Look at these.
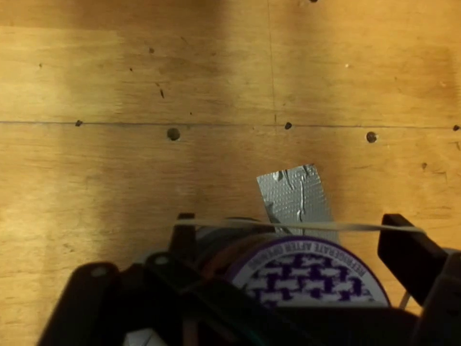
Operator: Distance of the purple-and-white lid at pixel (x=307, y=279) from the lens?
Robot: I'd say 12.5 centimeters.
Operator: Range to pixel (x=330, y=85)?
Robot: Depth: 29.2 centimeters.
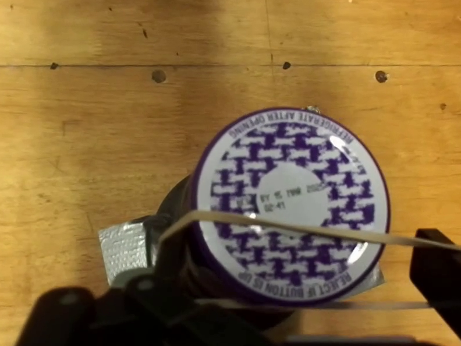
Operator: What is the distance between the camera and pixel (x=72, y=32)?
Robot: Estimated at 28.9 centimeters.
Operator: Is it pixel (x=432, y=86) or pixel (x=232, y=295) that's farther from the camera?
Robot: Farther: pixel (x=432, y=86)
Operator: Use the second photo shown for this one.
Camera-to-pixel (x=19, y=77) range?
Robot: About 27.6 centimeters from the camera.
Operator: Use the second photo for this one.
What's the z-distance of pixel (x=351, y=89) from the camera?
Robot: About 30.6 centimeters from the camera.
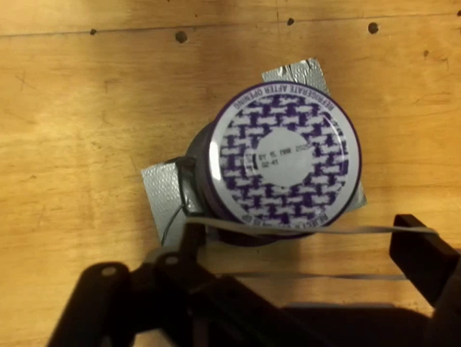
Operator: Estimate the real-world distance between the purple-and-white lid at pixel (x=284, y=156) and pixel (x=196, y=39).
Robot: It comes to 17.9 centimeters.
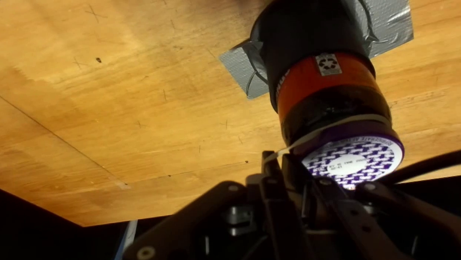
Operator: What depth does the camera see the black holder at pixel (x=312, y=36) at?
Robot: About 19.4 centimeters from the camera.
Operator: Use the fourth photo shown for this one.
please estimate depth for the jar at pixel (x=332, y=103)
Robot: Maybe 15.8 centimeters.
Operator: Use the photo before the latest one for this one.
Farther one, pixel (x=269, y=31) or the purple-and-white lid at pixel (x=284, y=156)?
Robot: Pixel (x=269, y=31) is the farther one.
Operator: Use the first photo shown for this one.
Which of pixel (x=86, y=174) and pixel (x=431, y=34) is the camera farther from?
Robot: Pixel (x=431, y=34) is the farther one.
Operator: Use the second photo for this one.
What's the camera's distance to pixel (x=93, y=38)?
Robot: Approximately 29.0 centimeters.
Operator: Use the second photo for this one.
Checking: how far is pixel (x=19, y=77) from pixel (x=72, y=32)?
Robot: It's about 4.7 centimeters.
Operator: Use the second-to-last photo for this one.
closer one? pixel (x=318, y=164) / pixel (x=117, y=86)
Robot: It's pixel (x=318, y=164).
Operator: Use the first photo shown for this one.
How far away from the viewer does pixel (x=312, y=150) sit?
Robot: Looks like 27.9 centimeters.
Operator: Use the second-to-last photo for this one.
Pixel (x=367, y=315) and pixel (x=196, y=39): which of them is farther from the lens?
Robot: Pixel (x=196, y=39).
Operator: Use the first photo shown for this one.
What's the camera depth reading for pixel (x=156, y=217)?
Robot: Its depth is about 25.0 centimeters.
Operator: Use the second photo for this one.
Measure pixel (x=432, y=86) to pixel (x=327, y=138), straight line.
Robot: The distance is about 21.2 centimeters.
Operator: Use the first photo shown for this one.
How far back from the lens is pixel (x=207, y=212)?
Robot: That's 25.6 centimeters.
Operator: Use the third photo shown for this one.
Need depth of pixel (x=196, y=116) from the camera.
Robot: Maybe 27.9 centimeters.
